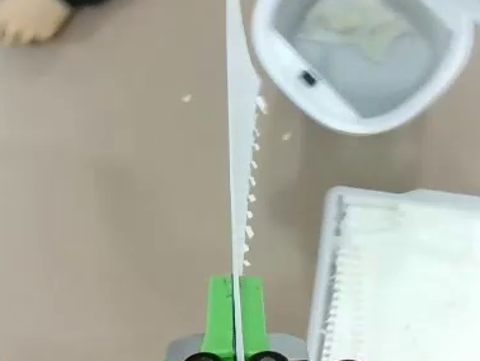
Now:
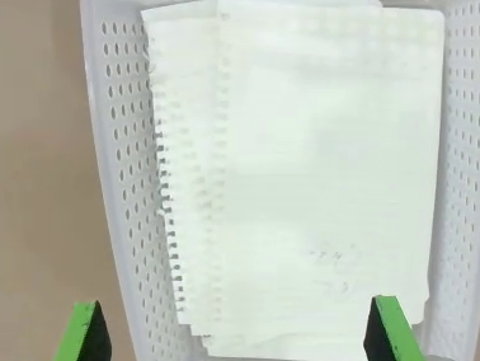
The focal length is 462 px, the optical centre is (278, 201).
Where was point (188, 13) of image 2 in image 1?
[378, 207]
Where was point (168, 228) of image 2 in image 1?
[326, 343]
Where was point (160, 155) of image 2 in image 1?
[335, 296]
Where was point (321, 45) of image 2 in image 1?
[454, 241]
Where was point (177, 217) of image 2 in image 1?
[336, 337]
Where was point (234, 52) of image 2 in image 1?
[400, 238]
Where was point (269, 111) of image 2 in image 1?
[412, 278]
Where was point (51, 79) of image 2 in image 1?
[253, 220]
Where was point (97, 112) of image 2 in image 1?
[323, 273]
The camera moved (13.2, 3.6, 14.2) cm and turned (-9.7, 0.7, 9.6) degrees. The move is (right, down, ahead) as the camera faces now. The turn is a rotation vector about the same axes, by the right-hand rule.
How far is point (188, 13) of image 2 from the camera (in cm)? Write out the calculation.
Same point in image 1: (378, 207)
Lens distortion: too large to triangulate
Estimated depth ≈ 25.9 cm
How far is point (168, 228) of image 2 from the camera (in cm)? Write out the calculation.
Same point in image 1: (326, 343)
Lens distortion: too large to triangulate
Estimated depth ≈ 30.7 cm
